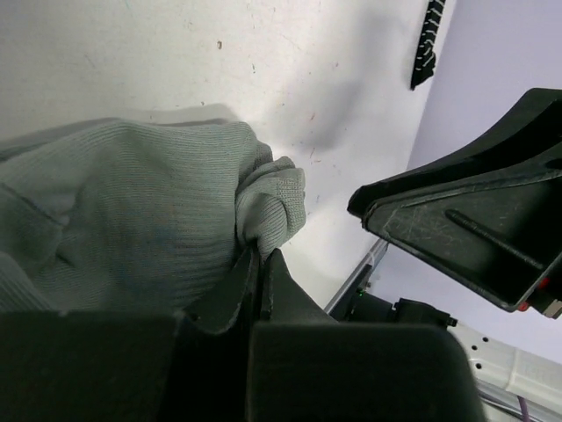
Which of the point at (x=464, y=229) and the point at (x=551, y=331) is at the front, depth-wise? the point at (x=464, y=229)
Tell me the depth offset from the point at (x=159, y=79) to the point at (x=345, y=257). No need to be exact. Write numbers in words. three hundred thirty-nine millimetres
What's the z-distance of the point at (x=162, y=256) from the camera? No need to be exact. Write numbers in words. one hundred twenty-six millimetres
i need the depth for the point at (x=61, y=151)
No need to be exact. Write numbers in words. eighty-six millimetres
